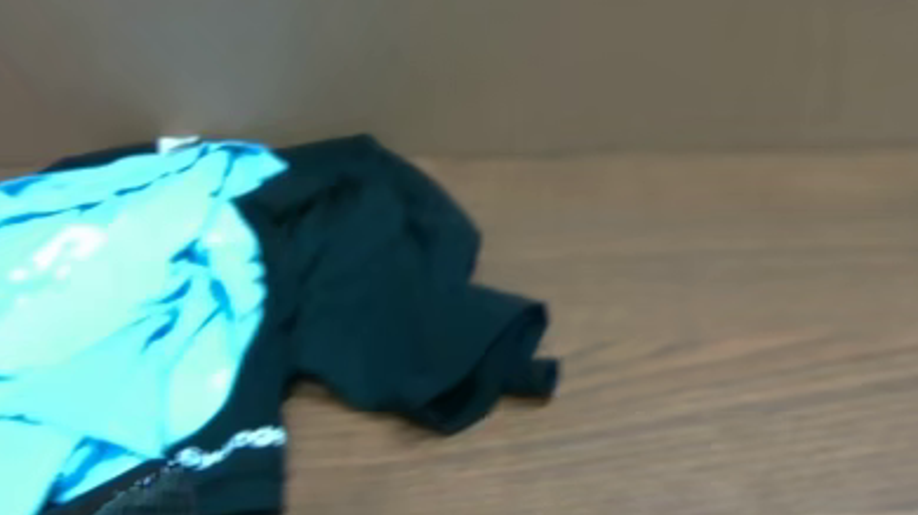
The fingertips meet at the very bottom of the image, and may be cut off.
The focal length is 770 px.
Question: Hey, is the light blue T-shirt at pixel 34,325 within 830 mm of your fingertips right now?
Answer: Yes

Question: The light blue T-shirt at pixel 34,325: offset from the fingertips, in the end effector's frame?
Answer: Left by 253 mm, down by 126 mm and forward by 235 mm

